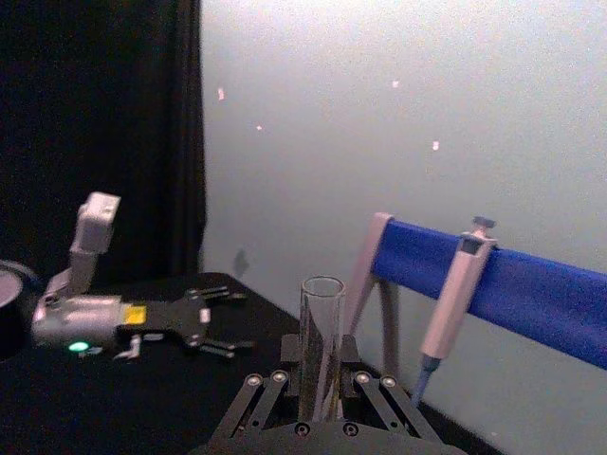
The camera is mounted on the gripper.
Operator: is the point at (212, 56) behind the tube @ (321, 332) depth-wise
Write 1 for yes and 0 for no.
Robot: 1
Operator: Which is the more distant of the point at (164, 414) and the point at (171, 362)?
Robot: The point at (171, 362).
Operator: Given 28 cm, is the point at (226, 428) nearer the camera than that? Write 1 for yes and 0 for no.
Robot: 1
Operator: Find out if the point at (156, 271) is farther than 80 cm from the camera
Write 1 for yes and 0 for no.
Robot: 1
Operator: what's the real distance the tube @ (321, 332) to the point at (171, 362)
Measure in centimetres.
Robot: Around 51.1 cm.
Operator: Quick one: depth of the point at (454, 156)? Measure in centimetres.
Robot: Around 48.4 cm.
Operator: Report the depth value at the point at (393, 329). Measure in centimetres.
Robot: Around 51.7 cm.
